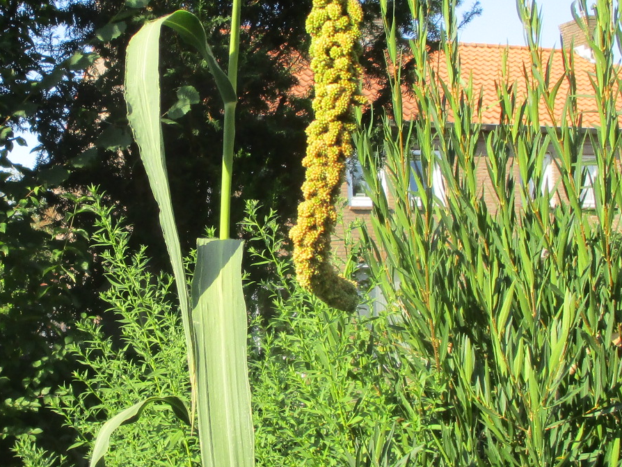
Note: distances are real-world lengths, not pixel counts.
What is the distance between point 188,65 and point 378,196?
2.77 meters

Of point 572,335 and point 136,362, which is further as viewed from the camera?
point 136,362

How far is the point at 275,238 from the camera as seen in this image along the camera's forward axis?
3.04 meters

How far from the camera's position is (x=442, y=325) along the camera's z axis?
4.86 feet

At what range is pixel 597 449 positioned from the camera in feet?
4.81

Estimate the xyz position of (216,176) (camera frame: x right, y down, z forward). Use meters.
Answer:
(-0.44, -0.27, 4.23)

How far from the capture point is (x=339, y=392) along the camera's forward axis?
1688 mm

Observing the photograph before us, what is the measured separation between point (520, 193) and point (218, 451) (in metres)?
0.90

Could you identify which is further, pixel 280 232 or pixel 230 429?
pixel 280 232

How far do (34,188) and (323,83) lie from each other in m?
2.41

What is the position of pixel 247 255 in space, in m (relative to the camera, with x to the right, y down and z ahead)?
(-0.23, 0.08, 3.27)

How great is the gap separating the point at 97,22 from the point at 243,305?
371 centimetres

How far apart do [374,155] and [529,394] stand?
51 centimetres

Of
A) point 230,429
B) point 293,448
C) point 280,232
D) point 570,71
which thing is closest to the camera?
point 230,429

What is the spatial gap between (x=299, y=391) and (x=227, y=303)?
96 centimetres

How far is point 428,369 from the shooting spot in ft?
5.17

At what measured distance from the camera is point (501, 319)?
142 centimetres

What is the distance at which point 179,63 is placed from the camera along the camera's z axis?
4.13 metres

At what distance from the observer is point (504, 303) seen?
1407 mm

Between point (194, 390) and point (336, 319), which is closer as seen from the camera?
point (194, 390)

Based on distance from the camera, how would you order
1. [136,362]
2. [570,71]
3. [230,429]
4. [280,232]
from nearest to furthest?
[230,429], [570,71], [136,362], [280,232]

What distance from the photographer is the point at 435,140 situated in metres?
1.72

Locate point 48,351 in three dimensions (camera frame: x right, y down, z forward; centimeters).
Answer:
(-99, 45, 332)
